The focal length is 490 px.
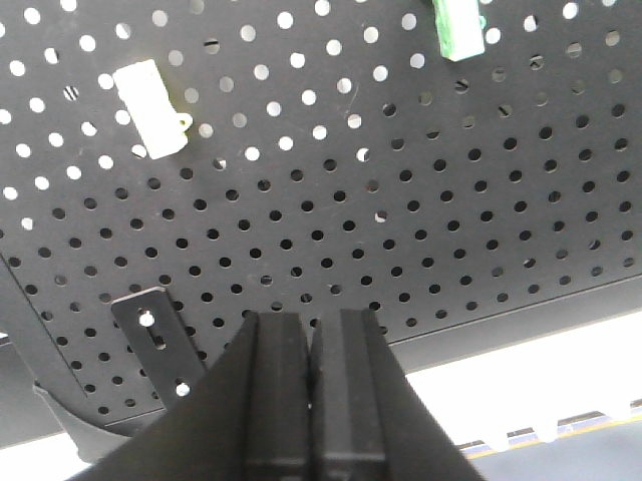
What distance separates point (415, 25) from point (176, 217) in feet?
0.440

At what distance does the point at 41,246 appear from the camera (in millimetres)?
234

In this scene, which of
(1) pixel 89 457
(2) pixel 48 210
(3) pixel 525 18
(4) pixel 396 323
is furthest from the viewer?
(1) pixel 89 457

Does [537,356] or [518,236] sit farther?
[537,356]

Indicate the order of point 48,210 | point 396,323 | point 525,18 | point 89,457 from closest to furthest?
point 525,18
point 48,210
point 396,323
point 89,457

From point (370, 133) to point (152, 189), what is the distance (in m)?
0.101

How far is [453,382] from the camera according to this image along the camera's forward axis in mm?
264

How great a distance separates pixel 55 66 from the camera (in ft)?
0.668

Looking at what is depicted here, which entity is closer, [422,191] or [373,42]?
[373,42]

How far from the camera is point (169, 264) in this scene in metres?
0.239

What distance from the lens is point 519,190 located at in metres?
0.230

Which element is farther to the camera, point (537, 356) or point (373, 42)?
point (537, 356)

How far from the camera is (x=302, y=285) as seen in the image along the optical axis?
0.805 feet

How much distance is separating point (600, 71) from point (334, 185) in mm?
123

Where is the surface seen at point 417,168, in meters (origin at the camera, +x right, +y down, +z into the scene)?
(0.048, -0.023, 0.224)

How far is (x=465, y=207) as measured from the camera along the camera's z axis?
0.232 metres

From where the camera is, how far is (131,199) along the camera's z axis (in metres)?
0.226

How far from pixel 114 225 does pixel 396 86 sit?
0.468 ft

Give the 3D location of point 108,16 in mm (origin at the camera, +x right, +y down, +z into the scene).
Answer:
(-80, -80, 197)

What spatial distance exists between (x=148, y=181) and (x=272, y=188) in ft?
0.182

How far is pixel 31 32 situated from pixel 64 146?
47 mm

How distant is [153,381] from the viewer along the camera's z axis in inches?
10.28

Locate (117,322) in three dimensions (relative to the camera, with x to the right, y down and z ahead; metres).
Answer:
(-0.097, 0.052, 0.248)
